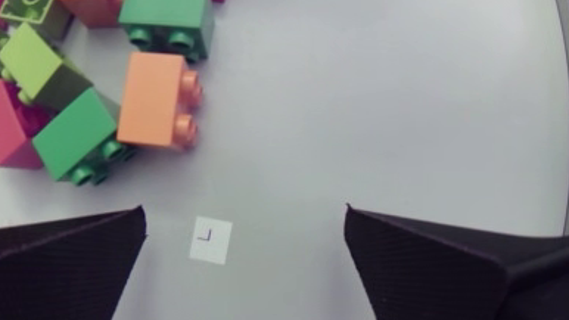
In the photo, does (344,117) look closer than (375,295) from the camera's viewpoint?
No

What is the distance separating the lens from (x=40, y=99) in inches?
3.92

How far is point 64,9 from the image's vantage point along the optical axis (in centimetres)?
11.8

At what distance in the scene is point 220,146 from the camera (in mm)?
135

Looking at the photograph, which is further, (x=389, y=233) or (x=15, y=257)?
(x=389, y=233)

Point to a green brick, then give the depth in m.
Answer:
[74,139], 0.098 m

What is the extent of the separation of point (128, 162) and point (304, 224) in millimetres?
78

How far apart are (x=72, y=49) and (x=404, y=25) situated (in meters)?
0.16

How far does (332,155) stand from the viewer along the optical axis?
141 mm

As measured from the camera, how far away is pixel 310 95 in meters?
0.14

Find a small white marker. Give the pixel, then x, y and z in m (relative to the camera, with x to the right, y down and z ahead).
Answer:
[210, 239], at (-0.030, 0.033, 0.133)

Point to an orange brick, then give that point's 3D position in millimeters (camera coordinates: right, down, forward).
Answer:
(156, 98), at (-42, -20, 103)

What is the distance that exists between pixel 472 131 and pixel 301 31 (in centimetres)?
10.0

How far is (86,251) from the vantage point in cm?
6.7

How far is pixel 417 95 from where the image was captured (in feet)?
0.49

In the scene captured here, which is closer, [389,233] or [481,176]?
[389,233]

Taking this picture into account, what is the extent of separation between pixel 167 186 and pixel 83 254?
0.219 ft

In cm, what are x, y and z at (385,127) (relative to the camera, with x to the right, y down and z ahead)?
(4.6, -1.4, 14.5)

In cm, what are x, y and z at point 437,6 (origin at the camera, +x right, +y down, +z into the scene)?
(8.5, -8.0, 15.4)

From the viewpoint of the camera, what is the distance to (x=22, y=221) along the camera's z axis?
0.396 feet
